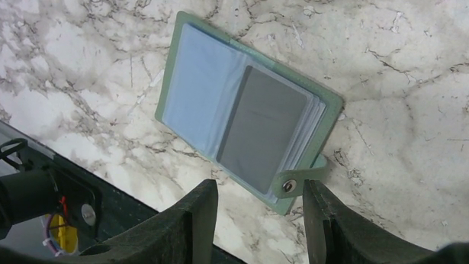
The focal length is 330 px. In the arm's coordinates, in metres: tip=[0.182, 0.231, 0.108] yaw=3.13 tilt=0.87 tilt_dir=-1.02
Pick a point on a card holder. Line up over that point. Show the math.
Card holder: pixel (248, 111)
Where the gripper would land: (339, 151)
Gap right in the image ≈ -0.070 m
Gap up in the image ≈ 0.026 m
Image right, in the arm's axes = (cos(yaw), sin(yaw)) = (cos(3.13), sin(3.13)) = (-1.000, 0.012)
Image up, in the arm's axes = (-sin(yaw), cos(yaw)) = (-0.012, -1.000)
Move = gap right × image right + gap up × image up = -0.070 × (-1.000, 0.012) + 0.026 × (-0.012, -1.000) = (0.070, -0.027) m
Target = tip + move = (0.182, 0.231) + (0.070, -0.027) = (0.252, 0.204) m
Distance to move = √(0.070² + (-0.027)²) = 0.075 m
Lined up before the move (within 0.02 m)? 0.075 ≥ 0.02, so no
